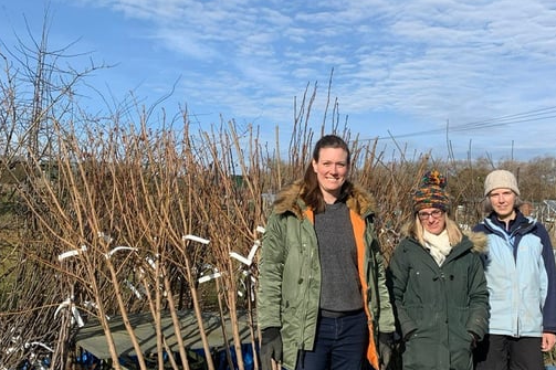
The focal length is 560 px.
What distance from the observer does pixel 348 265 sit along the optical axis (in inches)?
110

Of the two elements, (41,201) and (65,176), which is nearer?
(65,176)

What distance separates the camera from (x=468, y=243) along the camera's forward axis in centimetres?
302

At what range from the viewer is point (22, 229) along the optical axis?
172 inches

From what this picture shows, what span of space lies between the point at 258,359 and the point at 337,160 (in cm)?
179

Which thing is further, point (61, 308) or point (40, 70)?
point (40, 70)

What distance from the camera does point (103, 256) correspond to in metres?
3.35

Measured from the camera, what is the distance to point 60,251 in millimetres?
3803

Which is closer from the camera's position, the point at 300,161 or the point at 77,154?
the point at 77,154

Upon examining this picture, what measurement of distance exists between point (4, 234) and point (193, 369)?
1.87 meters

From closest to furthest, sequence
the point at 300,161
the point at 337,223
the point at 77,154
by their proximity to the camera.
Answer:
1. the point at 337,223
2. the point at 77,154
3. the point at 300,161

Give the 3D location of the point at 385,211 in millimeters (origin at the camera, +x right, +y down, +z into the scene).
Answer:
(843, 210, 4413)

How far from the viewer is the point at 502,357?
3.34 metres

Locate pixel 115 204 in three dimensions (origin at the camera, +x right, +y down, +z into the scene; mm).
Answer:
(-1085, 135, 3763)

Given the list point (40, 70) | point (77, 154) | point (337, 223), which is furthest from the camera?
point (40, 70)

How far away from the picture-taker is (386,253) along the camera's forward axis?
4382mm

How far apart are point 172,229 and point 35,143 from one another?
5.83 feet

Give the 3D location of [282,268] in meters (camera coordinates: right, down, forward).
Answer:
(0.02, 0.42, 2.77)

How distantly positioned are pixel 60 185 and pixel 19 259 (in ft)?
2.46

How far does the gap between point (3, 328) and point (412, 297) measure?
2747 mm

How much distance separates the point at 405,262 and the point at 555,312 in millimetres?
988

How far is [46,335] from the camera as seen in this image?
3.85 meters

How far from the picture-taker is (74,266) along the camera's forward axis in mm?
3769
